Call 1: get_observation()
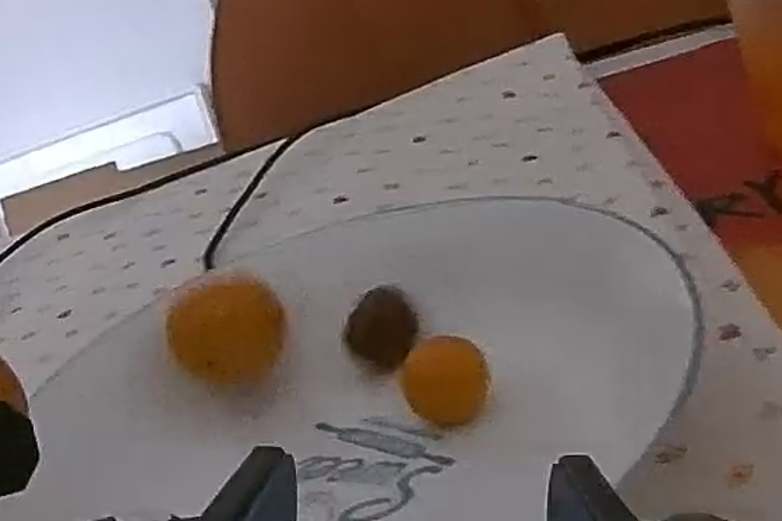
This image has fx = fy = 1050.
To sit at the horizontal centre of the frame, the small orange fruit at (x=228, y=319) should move right.
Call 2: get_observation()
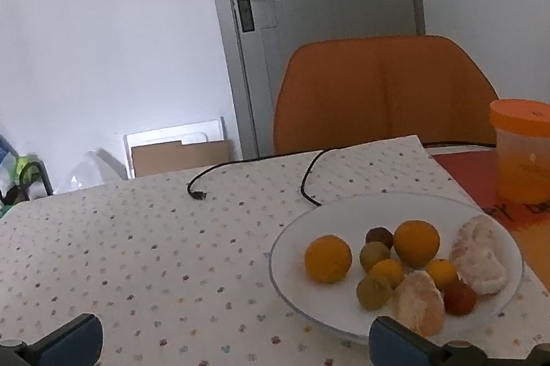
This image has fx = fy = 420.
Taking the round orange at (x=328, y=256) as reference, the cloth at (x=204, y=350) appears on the left side in the photo.
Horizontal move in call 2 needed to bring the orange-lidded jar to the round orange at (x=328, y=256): left.
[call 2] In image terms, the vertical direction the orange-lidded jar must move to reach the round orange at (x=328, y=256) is down.
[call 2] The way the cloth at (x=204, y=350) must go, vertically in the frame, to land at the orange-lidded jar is up.
